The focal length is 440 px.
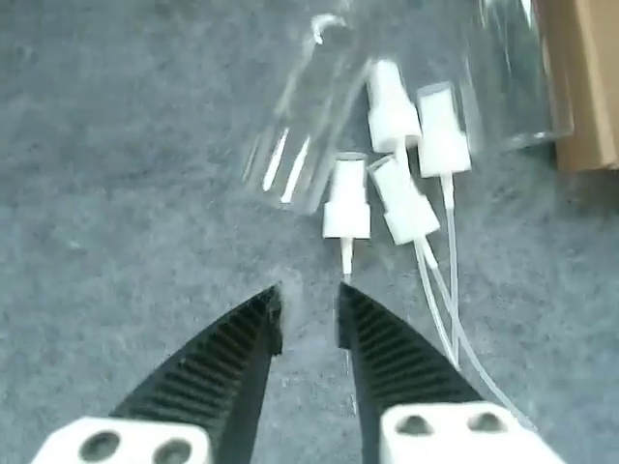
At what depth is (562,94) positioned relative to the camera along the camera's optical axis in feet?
0.63

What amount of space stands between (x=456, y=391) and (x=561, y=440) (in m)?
0.18

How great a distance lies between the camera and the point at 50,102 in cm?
23.9

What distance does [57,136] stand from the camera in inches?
9.48

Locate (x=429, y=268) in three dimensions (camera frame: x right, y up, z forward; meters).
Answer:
(0.061, -0.018, 0.220)

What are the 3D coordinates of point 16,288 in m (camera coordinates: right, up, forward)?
(-0.169, -0.033, 0.254)

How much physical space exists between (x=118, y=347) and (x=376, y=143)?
0.18m

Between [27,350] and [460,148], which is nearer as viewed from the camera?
[460,148]

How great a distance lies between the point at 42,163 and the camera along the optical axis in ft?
0.80

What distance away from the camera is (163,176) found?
235 mm

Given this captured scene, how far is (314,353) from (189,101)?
0.15 m

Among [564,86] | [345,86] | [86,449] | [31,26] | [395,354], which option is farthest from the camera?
[31,26]

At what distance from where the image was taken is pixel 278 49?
0.22 m

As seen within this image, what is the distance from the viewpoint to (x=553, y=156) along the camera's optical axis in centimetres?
20.7

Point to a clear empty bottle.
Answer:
(301, 126)

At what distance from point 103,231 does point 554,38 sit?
241 mm

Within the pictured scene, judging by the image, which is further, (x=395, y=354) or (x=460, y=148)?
(x=460, y=148)

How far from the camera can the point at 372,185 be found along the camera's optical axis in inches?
8.66
